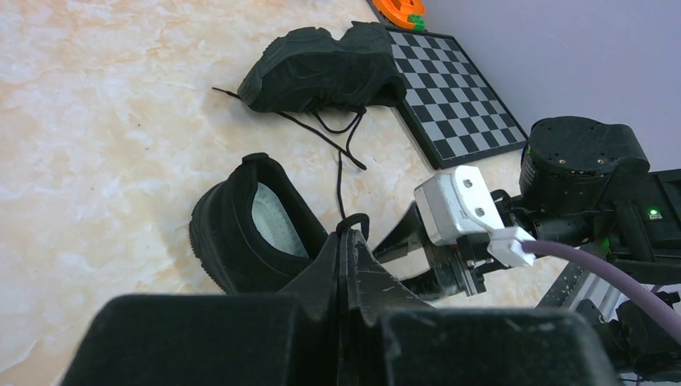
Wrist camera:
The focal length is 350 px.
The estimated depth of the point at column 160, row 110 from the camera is 38.0 cm.
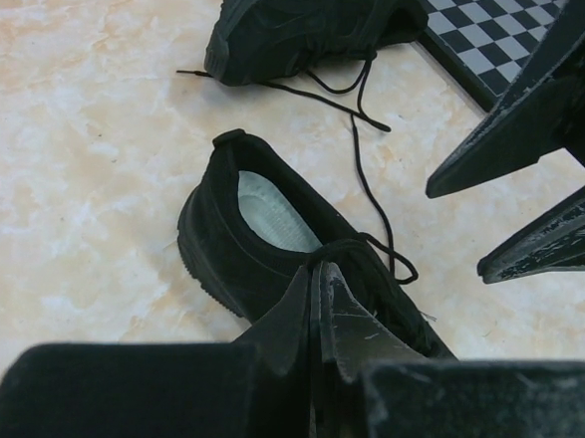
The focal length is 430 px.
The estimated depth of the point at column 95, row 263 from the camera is 32.5 cm.
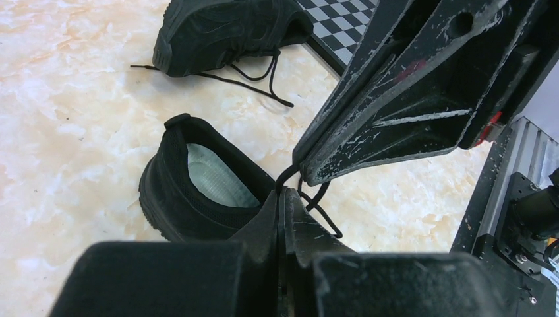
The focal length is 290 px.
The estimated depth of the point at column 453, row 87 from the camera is 12.7 cm.
